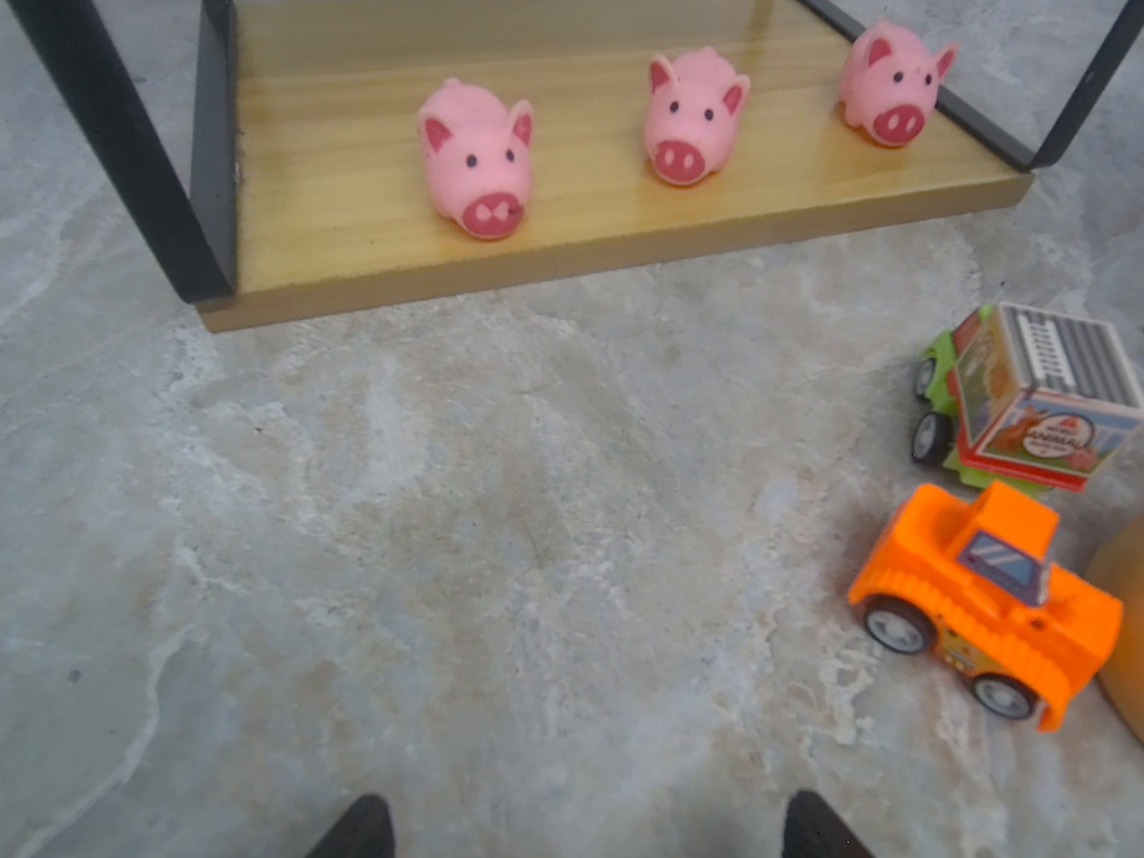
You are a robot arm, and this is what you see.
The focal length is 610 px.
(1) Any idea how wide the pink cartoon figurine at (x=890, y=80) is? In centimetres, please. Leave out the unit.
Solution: 3.6
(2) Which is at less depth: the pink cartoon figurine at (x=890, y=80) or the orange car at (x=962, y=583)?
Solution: orange car
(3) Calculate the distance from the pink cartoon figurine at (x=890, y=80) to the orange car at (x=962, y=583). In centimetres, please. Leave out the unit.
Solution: 18.8
